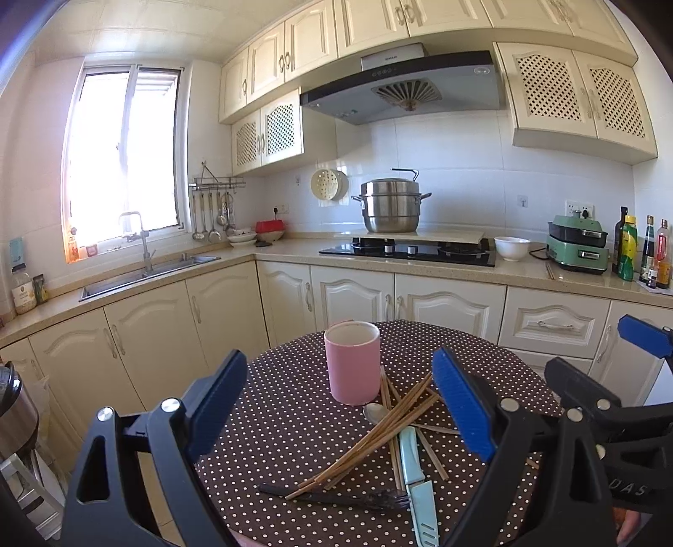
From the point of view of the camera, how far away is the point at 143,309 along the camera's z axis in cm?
87.1

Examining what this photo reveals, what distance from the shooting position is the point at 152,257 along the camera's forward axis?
1316mm

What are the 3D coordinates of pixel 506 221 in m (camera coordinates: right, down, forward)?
(0.843, -0.299, 1.083)

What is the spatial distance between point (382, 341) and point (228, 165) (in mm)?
1787

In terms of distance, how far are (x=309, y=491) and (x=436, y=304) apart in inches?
29.69

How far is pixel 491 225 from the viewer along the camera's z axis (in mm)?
1132

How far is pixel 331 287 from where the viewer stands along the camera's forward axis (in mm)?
1112

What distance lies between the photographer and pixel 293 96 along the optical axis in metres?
1.24

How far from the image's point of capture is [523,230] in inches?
40.72

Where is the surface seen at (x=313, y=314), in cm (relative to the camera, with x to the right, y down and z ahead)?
(-12.3, 16.0, 122.8)

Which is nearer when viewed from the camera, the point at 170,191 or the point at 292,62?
the point at 292,62

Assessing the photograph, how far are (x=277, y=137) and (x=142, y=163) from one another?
95.6cm

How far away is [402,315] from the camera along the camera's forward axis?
94.5 cm

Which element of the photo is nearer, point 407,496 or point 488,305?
point 407,496

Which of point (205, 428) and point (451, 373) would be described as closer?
point (205, 428)

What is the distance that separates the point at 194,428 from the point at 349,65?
144.9cm

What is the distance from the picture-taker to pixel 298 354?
0.52 m
